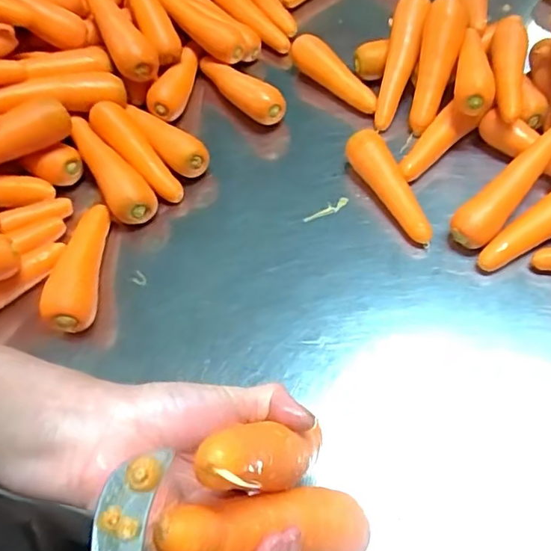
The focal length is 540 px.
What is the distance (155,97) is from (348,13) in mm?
447

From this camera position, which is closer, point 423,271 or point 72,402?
point 72,402

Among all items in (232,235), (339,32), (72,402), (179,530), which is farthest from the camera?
(339,32)

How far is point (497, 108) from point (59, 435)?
0.610 m

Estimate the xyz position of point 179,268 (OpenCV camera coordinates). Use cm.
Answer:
(-10.1, -0.8, 61.0)

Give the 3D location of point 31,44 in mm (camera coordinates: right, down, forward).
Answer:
(-328, -316, 806)

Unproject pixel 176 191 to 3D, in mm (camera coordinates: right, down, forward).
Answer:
(-113, -99, 666)

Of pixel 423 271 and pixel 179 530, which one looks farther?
pixel 423 271

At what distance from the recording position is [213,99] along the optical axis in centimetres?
89.3

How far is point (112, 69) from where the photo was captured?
764 millimetres

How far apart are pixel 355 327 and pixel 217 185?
287 mm

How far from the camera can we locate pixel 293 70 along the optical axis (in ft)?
2.737

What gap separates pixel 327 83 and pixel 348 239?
28.7cm

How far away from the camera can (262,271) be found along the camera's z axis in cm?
59.1

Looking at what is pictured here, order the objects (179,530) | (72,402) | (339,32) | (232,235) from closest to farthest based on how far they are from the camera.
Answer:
(179,530) < (72,402) < (232,235) < (339,32)

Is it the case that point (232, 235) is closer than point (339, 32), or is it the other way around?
point (232, 235)

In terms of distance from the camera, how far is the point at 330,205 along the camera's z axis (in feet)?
2.099

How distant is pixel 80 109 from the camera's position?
0.718 metres

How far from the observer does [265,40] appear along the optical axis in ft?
2.803

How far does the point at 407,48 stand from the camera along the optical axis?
2.354 ft

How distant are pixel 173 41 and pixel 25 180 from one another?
0.280 m

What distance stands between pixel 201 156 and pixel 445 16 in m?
0.352

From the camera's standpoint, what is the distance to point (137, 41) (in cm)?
74.4
